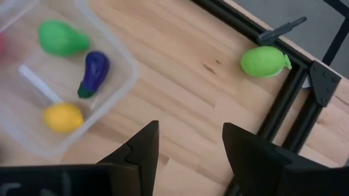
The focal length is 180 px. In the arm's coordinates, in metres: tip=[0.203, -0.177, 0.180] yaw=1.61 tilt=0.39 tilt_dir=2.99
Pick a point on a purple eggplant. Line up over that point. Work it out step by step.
Purple eggplant: at (94, 73)
Where the gripper would land: (171, 113)
Gap right in the picture ≈ -0.114 m
Gap up in the picture ≈ 0.061 m
Picture right, in the arm's axes = (cos(yaw), sin(yaw)) = (cos(1.61), sin(1.61)) = (-0.039, 0.999)
Picture up, in the arm's axes = (-sin(yaw), cos(yaw)) = (-0.999, -0.039)
Move = gap right × picture right + gap up × picture up = -0.114 × (-0.039, 0.999) + 0.061 × (-0.999, -0.039) = (-0.056, -0.116) m
Target = tip + move = (0.203, -0.177) + (-0.056, -0.116) = (0.147, -0.293) m
Distance to move = √((-0.056)² + (-0.116)²) = 0.129 m
Lined up to begin with (within 0.02 m)? 0.129 ≥ 0.02, so no
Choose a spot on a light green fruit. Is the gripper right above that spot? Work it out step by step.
Light green fruit: at (263, 61)
Where the gripper would land: (171, 113)
Gap right in the picture ≈ 0.142 m
Gap up in the picture ≈ 0.082 m
Picture right, in the arm's axes = (cos(yaw), sin(yaw)) = (cos(1.61), sin(1.61)) = (-0.039, 0.999)
Picture up, in the arm's axes = (-sin(yaw), cos(yaw)) = (-0.999, -0.039)
Move = gap right × picture right + gap up × picture up = 0.142 × (-0.039, 0.999) + 0.082 × (-0.999, -0.039) = (-0.087, 0.139) m
Target = tip + move = (0.203, -0.177) + (-0.087, 0.139) = (0.116, -0.038) m
Distance to move = √((-0.087)² + 0.139²) = 0.164 m
Lined up (within 0.02 m)? 0.164 ≥ 0.02, so no
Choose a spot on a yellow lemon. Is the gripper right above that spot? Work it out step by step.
Yellow lemon: at (64, 117)
Where the gripper would land: (171, 113)
Gap right in the picture ≈ -0.152 m
Gap up in the picture ≈ -0.003 m
Picture right, in the arm's axes = (cos(yaw), sin(yaw)) = (cos(1.61), sin(1.61)) = (-0.039, 0.999)
Picture up, in the arm's axes = (-sin(yaw), cos(yaw)) = (-0.999, -0.039)
Move = gap right × picture right + gap up × picture up = -0.152 × (-0.039, 0.999) + (-0.003) × (-0.999, -0.039) = (0.009, -0.152) m
Target = tip + move = (0.203, -0.177) + (0.009, -0.152) = (0.212, -0.329) m
Distance to move = √(0.009² + (-0.152)²) = 0.152 m
Lined up (within 0.02 m)? 0.152 ≥ 0.02, so no
